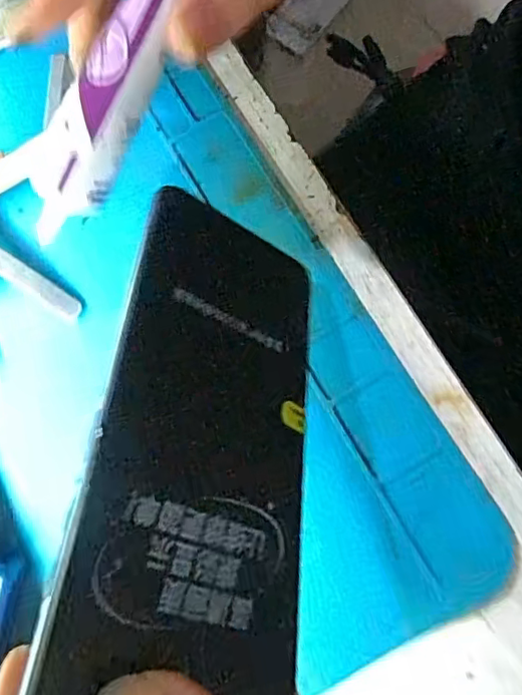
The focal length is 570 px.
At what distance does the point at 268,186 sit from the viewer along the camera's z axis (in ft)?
0.777

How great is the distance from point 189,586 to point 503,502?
0.425ft

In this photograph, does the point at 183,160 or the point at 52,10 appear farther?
the point at 183,160

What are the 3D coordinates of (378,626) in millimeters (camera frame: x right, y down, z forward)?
(38, 87, 240)

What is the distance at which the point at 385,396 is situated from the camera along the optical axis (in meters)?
0.239

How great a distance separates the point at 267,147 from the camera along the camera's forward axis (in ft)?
0.776

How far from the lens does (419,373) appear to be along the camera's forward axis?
23.7 centimetres

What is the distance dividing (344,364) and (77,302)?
0.367 ft

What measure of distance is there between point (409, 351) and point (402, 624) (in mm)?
92

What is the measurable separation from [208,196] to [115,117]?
0.232 ft

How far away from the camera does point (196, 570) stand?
6.45 inches

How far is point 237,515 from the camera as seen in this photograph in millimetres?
175

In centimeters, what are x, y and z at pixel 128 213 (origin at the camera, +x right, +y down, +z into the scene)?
(-5.9, -6.2, 23.7)

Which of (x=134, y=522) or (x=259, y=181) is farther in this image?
(x=259, y=181)

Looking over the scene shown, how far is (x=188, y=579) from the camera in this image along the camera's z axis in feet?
0.529

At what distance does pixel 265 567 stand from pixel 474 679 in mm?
105

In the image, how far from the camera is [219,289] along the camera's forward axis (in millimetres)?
190

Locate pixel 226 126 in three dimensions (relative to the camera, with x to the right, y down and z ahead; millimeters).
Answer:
(-16, -101, 235)

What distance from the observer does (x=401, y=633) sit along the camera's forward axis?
0.783ft

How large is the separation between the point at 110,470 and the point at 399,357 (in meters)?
0.127

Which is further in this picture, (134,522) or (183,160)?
(183,160)
